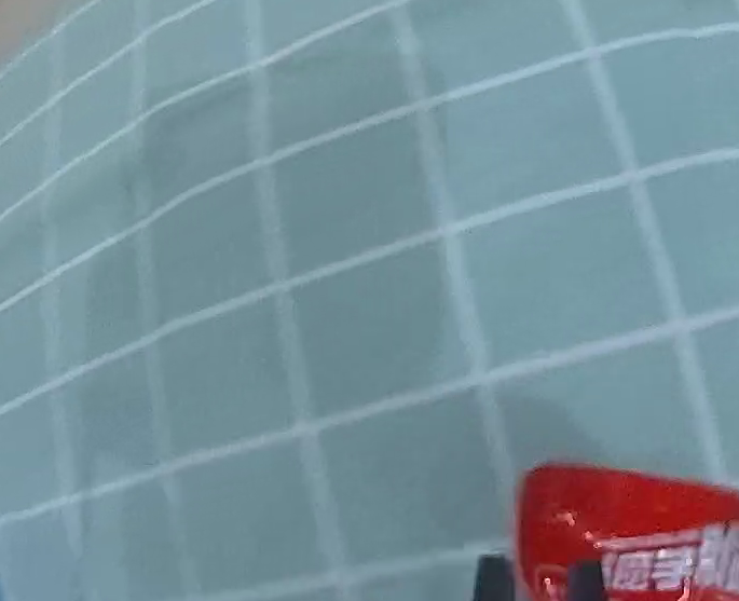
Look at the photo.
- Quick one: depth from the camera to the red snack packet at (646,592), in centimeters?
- 10.8 centimeters.
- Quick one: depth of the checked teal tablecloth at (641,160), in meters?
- 0.148 meters.
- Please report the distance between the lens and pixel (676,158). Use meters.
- 0.145 meters.
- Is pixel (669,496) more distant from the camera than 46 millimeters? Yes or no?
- Yes.
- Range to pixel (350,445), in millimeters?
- 159 millimeters.
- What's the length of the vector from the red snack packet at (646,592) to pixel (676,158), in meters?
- 0.101 meters.
